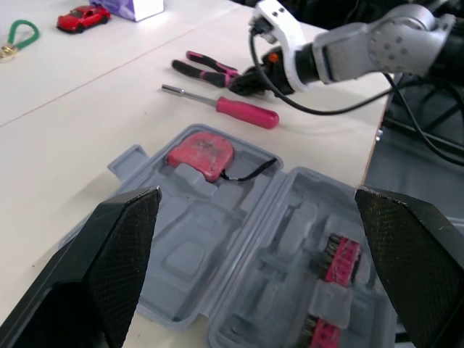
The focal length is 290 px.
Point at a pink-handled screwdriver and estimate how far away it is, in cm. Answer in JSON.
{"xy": [243, 112], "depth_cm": 38.5}
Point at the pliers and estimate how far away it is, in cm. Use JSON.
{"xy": [221, 79], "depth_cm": 43.6}
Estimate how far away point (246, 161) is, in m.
0.325
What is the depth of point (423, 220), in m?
0.069
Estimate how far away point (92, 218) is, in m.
0.069
